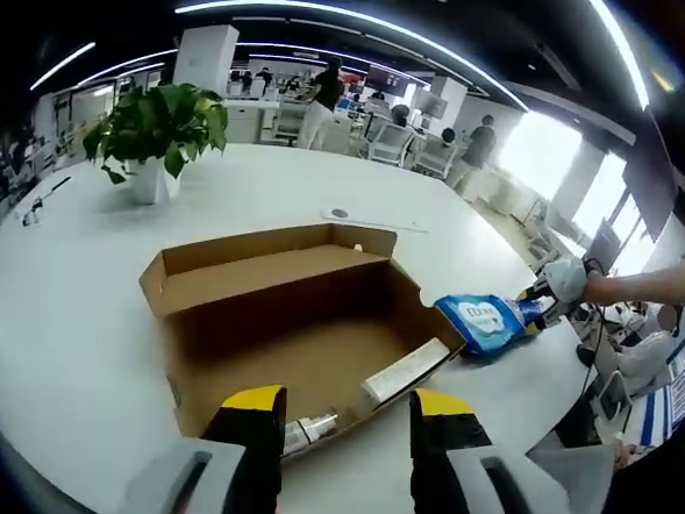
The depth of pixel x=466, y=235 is 0.713 m.
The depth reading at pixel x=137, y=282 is 0.288 m.
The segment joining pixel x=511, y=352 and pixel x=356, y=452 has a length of 0.351 m.
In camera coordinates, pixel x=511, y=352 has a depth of 0.361 m.
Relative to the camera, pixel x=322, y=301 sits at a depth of 0.305 m.
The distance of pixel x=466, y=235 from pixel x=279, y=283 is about 0.664 m.
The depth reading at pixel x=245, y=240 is 0.360 m.
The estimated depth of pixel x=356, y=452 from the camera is 0.199 m.
